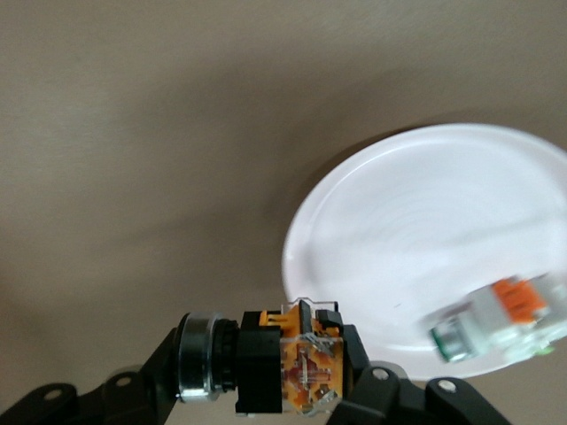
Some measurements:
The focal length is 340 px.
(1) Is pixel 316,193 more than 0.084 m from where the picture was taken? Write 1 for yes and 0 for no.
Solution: 1
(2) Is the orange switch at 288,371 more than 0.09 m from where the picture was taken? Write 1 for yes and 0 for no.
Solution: 1
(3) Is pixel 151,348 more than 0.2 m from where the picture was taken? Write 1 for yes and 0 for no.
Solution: 1
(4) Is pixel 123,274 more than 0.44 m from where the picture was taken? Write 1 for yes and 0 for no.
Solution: 0
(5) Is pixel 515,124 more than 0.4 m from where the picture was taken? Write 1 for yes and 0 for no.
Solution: 0
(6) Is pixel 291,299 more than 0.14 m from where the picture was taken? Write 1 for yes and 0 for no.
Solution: 1
